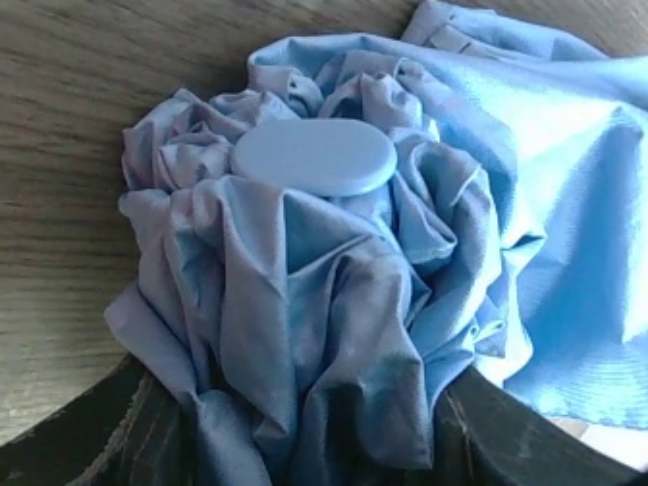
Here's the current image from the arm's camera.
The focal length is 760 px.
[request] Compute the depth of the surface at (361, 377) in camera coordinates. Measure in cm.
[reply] around 9.2 cm
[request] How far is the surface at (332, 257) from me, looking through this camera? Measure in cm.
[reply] around 9.6 cm
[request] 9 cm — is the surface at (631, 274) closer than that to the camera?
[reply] no
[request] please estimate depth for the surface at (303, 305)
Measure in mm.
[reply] around 95 mm
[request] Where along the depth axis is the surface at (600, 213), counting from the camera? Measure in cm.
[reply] around 15.2 cm
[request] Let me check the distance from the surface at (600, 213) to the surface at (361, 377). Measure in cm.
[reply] around 8.2 cm
